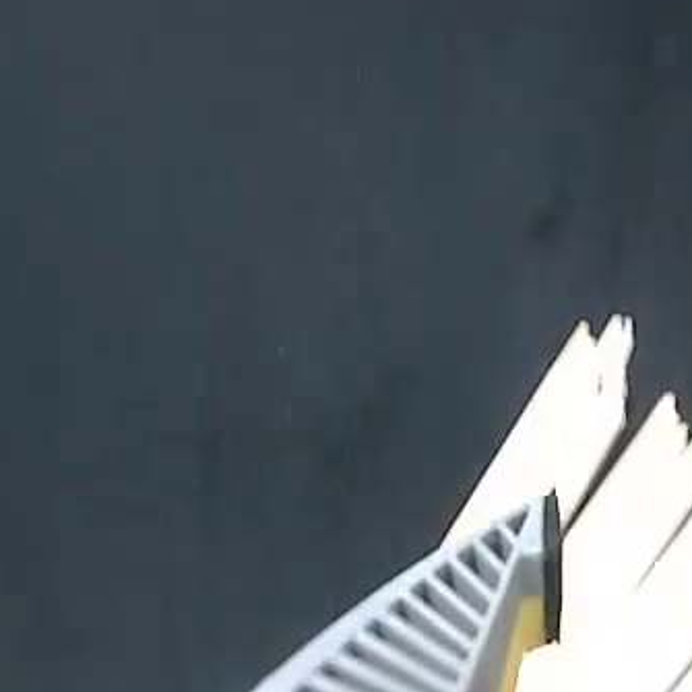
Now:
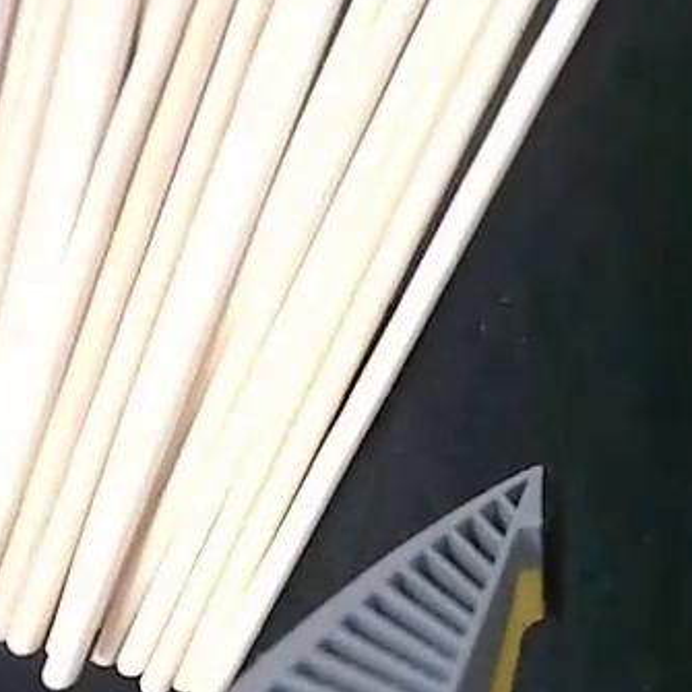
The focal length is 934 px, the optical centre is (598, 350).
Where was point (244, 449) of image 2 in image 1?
out of view
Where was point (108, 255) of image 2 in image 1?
hidden
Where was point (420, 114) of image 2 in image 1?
[656, 648]
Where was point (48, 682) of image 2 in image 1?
out of view
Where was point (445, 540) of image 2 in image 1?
on the gripper
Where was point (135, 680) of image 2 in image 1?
out of view
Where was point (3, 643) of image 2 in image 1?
out of view
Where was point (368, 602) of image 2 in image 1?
on the gripper
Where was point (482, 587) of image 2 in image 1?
on the gripper
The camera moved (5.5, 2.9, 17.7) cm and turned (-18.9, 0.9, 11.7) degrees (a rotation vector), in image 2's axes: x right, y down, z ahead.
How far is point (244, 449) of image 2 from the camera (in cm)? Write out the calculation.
Match in image 1: out of view, so can't triangulate
Depth: about 17.3 cm
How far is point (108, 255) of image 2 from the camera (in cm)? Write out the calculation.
Match in image 1: hidden, so can't triangulate
Depth: about 17.0 cm
